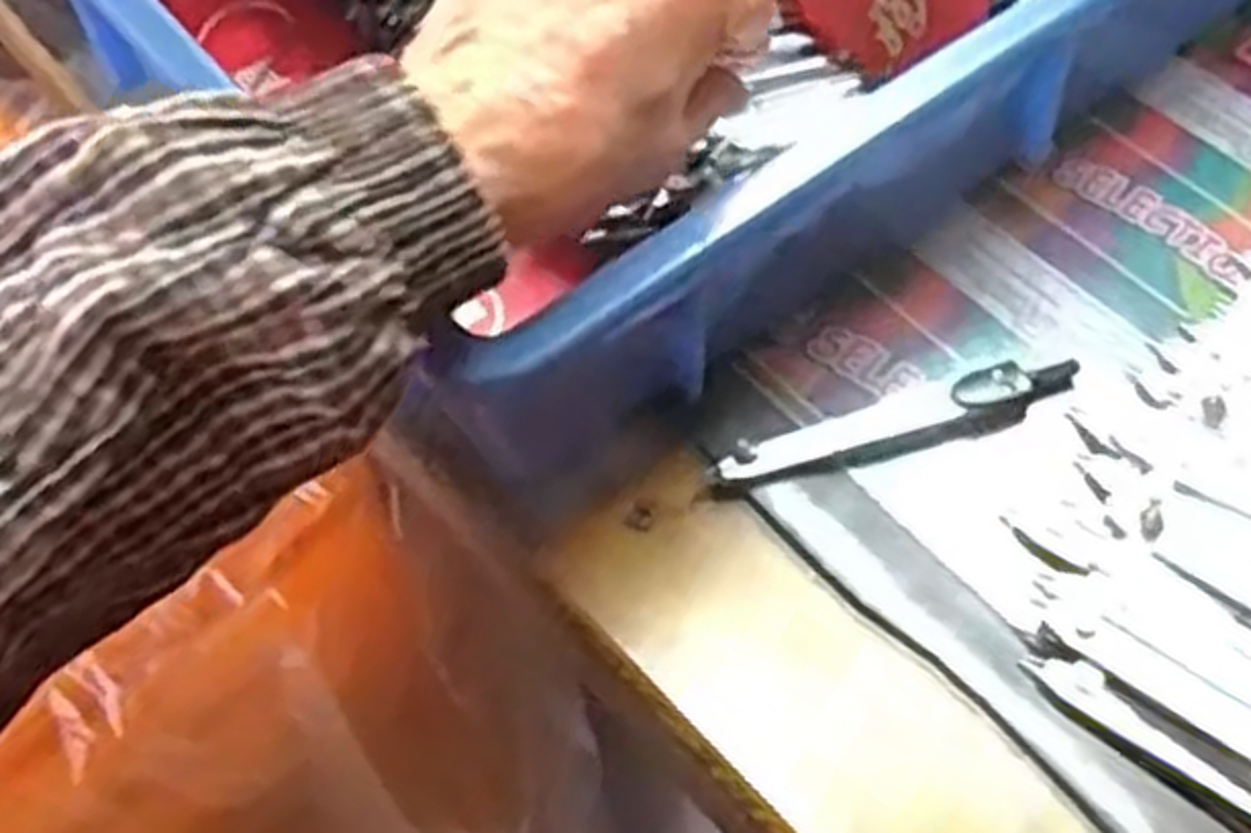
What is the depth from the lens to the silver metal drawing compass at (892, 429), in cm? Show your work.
Edges: (707, 473), (1077, 375)
Physical size across the line of sight: about 10.9 cm
Size in pixels = sqrt((1077 - 707)^2 + (473 - 375)^2) = 383 px
Focal length: about 1400 px
Depth = focal length * physical size / size in pixels = 1400 * 10.9 / 383 = 39.8 cm
